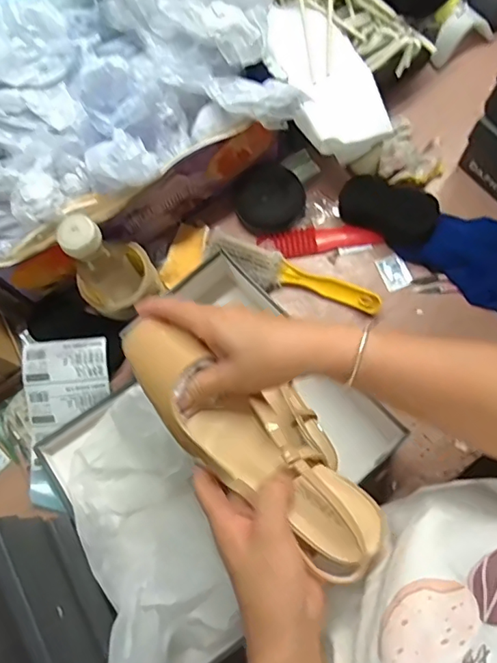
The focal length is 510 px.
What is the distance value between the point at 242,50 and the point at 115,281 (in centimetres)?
28.7

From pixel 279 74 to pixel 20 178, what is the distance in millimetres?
305

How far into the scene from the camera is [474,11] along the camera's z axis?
72.5cm

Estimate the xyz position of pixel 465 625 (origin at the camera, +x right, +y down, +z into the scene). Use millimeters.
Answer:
(107, 145, 254)

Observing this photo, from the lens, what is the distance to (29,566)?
0.442 m

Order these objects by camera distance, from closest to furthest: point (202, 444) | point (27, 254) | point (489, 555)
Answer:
point (489, 555), point (202, 444), point (27, 254)

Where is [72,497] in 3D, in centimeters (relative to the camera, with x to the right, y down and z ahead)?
(-19.9, 18.8, 58.5)

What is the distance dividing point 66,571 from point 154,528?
0.107 meters

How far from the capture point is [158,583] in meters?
0.545

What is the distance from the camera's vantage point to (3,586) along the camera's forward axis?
0.420 meters

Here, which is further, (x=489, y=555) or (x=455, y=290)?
(x=455, y=290)

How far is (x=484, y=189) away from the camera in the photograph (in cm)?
69.3

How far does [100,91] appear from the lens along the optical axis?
556 mm

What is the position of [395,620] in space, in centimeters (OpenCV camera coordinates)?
(8.0, 15.8, 28.1)

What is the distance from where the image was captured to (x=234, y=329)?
37.5 cm

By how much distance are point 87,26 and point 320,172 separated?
334 mm

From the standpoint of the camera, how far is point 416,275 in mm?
666

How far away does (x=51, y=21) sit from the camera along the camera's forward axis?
1.858ft

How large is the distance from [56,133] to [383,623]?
56.9 centimetres

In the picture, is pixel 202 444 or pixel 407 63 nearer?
pixel 202 444

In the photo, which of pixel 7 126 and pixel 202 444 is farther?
pixel 7 126

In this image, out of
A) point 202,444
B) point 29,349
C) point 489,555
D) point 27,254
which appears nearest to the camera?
point 489,555

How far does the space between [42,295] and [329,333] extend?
0.411 metres
